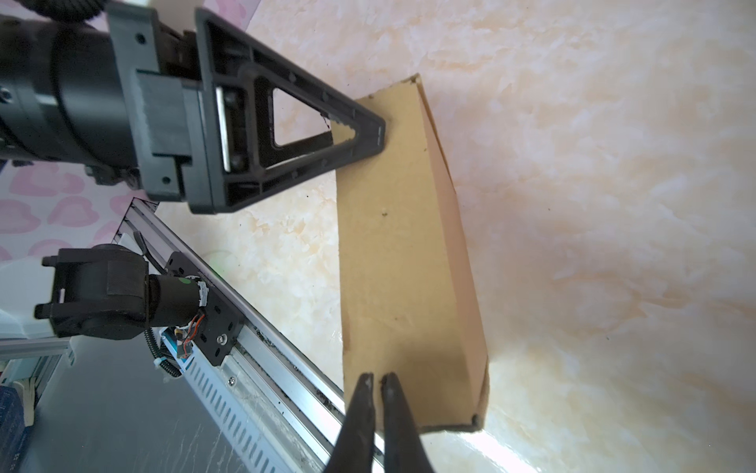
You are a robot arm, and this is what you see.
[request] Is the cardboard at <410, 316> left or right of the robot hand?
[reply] Right for the cardboard at <410, 316>.
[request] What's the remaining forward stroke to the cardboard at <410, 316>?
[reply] The cardboard at <410, 316> is 2.4cm ahead.
